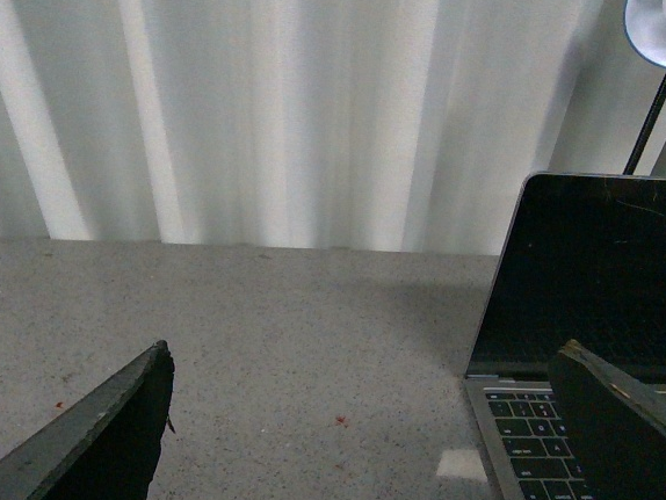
For this image, determine the depth of pixel (166, 73). Report lengths in cm. 51.7 centimeters.
Which of pixel (174, 272) and the laptop located at (581, 312) is the camera farther from? Pixel (174, 272).
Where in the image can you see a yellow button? I can't spot any yellow button.
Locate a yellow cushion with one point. This image doesn't seem to have a yellow cushion in it.
